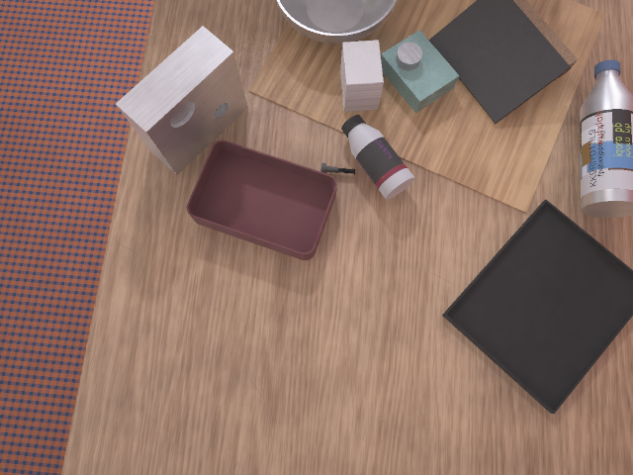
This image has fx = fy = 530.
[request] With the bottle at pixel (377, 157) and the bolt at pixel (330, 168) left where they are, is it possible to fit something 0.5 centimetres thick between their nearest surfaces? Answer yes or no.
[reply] yes
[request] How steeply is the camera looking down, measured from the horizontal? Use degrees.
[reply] 76
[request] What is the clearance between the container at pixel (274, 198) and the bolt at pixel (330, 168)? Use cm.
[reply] 0.7
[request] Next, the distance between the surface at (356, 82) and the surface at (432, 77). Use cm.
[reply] 11.4
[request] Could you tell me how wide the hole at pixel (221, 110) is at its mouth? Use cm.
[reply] 2.5
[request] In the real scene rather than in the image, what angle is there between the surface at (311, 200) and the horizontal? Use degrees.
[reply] 0
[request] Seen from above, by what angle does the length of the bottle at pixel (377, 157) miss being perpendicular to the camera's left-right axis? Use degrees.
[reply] 33
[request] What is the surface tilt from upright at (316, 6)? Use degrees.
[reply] 90
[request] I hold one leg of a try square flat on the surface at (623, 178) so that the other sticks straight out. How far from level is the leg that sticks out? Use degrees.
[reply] 87
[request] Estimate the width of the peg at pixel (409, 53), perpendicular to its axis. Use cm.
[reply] 3.2
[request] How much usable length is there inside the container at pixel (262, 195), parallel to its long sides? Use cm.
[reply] 16.3
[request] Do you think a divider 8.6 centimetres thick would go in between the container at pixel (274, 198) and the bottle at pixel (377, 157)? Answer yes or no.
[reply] no
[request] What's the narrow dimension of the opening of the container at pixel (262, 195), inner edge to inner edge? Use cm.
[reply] 10.3
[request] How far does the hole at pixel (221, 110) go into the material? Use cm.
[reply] 1.1
